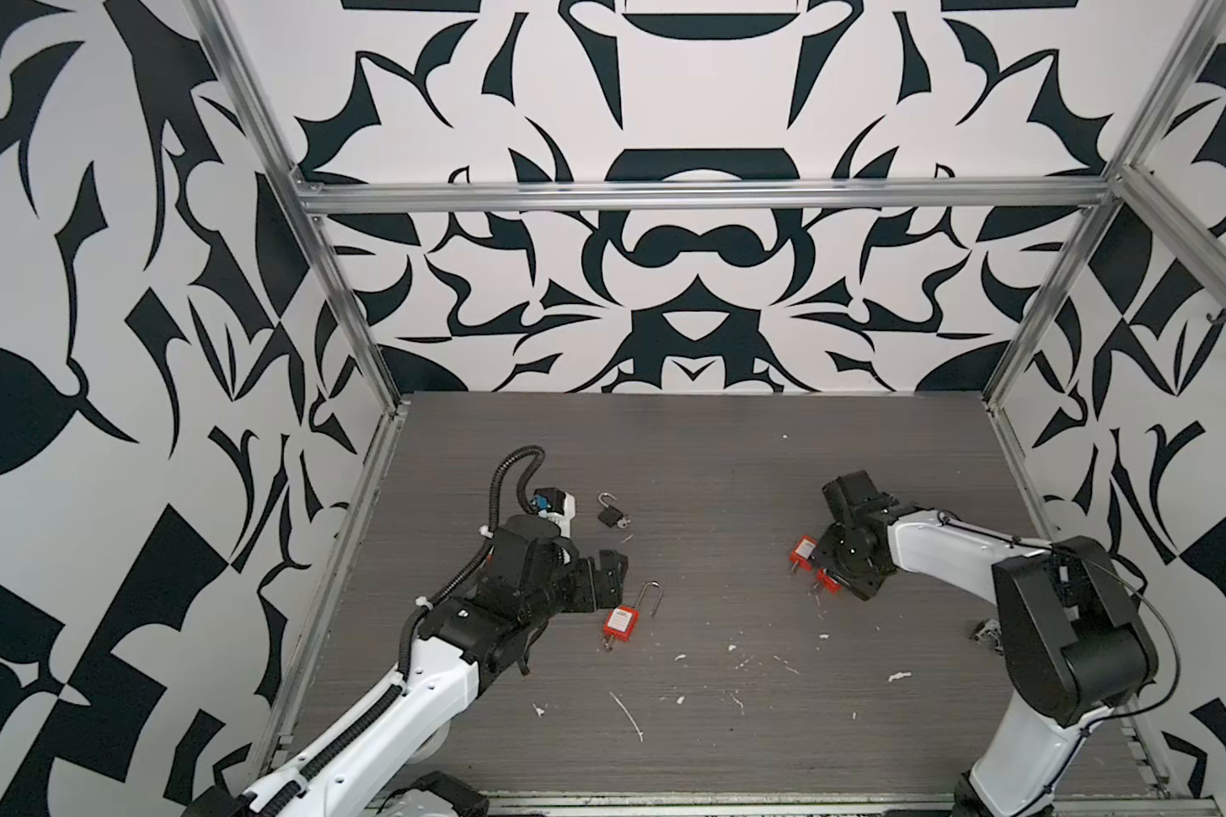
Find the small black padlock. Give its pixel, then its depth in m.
(610, 515), 1.066 m
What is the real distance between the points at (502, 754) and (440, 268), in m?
0.770
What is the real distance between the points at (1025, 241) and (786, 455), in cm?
51.9
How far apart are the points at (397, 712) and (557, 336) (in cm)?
81.5
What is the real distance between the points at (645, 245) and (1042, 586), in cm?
78.1
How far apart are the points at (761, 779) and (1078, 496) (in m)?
0.696
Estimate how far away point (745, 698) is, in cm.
87.4
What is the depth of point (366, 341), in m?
1.161
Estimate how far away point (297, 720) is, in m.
0.870
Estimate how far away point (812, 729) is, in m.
0.852
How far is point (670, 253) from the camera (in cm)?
106.2
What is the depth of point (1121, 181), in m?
0.922
